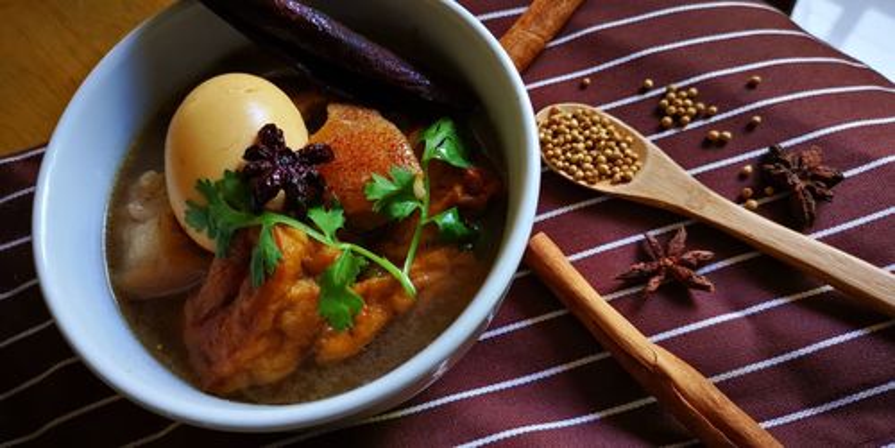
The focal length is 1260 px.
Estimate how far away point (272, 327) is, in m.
0.375
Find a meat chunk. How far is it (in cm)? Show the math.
Pixel: (256, 316)
Endpoints: (201, 384), (312, 241)
Span in the image = sqrt((312 - 201)**2 + (384 - 241)**2) = 181 px
Physical span ~ 5.4 cm
Depth = focal length * physical span / span in the image = 1260 * 5.4 / 181 = 37.6 cm
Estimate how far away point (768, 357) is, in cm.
42.0
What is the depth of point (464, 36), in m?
0.398
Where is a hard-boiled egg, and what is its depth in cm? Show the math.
Pixel: (222, 135)
Endpoints: (169, 198), (271, 83)
Span in the image = sqrt((271 - 169)**2 + (198 - 83)**2) = 154 px
Physical span ~ 4.7 cm
Depth = focal length * physical span / span in the image = 1260 * 4.7 / 154 = 38.5 cm
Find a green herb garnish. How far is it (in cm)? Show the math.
Pixel: (333, 219)
Endpoints: (215, 244), (455, 208)
Span in the image = sqrt((455 - 215)**2 + (244 - 208)**2) = 243 px
Physical span ~ 7.2 cm
Depth = focal length * physical span / span in the image = 1260 * 7.2 / 243 = 37.3 cm
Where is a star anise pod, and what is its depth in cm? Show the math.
Pixel: (670, 264)
Endpoints: (618, 276), (713, 257)
Span in the image = sqrt((713 - 618)**2 + (276 - 257)**2) = 97 px
Physical span ~ 3.3 cm
Depth = focal length * physical span / span in the image = 1260 * 3.3 / 97 = 42.9 cm
